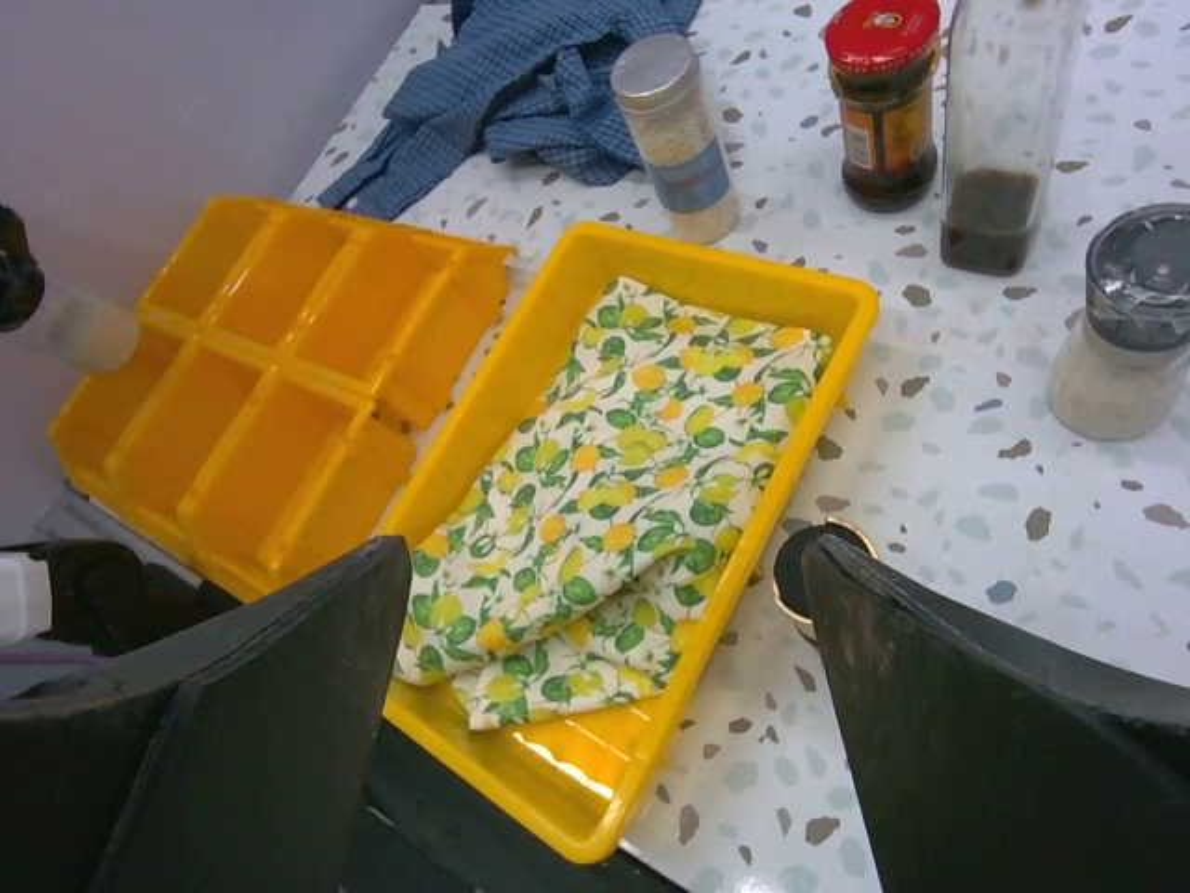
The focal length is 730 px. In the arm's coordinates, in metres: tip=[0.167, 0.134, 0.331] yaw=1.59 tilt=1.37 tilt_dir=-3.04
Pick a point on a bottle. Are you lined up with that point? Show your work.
Bottle: at (1014, 47)
Going straight down, the gripper lands at: (817, 730)
Error right in the image ≈ 0.151 m
Error up in the image ≈ 0.281 m
Image right, in the arm's axes = (cos(yaw), sin(yaw)) = (cos(1.59), sin(1.59)) = (-0.019, 1.000)
Image up, in the arm's axes = (-sin(yaw), cos(yaw)) = (-1.000, -0.019)
Move = error right × image right + error up × image up = 0.151 × (-0.019, 1.000) + 0.281 × (-1.000, -0.019) = (-0.284, 0.146) m
New position = tip + move = (0.167, 0.134) + (-0.284, 0.146) = (-0.117, 0.280) m
Length of the move = √((-0.284)² + 0.146²) = 0.319 m
Lined up (within 0.02 m)? 0.319 ≥ 0.02, so no
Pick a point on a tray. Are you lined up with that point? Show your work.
Tray: at (568, 776)
Going straight down, the gripper lands at: (817, 730)
Error right in the image ≈ -0.152 m
Error up in the image ≈ -0.021 m
Image right, in the arm's axes = (cos(yaw), sin(yaw)) = (cos(1.59), sin(1.59)) = (-0.019, 1.000)
Image up, in the arm's axes = (-sin(yaw), cos(yaw)) = (-1.000, -0.019)
Move = error right × image right + error up × image up = -0.152 × (-0.019, 1.000) + (-0.021) × (-1.000, -0.019) = (0.024, -0.152) m
New position = tip + move = (0.167, 0.134) + (0.024, -0.152) = (0.191, -0.018) m
Length of the move = √(0.024² + (-0.152)²) = 0.154 m
Lined up (within 0.02 m)? 0.154 ≥ 0.02, so no
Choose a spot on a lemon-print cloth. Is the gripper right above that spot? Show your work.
Lemon-print cloth: at (621, 492)
Going straight down, the gripper lands at: (817, 730)
Error right in the image ≈ -0.098 m
Error up in the image ≈ 0.143 m
Image right, in the arm's axes = (cos(yaw), sin(yaw)) = (cos(1.59), sin(1.59)) = (-0.019, 1.000)
Image up, in the arm's axes = (-sin(yaw), cos(yaw)) = (-1.000, -0.019)
Move = error right × image right + error up × image up = -0.098 × (-0.019, 1.000) + 0.143 × (-1.000, -0.019) = (-0.141, -0.101) m
New position = tip + move = (0.167, 0.134) + (-0.141, -0.101) = (0.026, 0.033) m
Length of the move = √((-0.141)² + (-0.101)²) = 0.173 m
Lined up (within 0.02 m)? 0.173 ≥ 0.02, so no
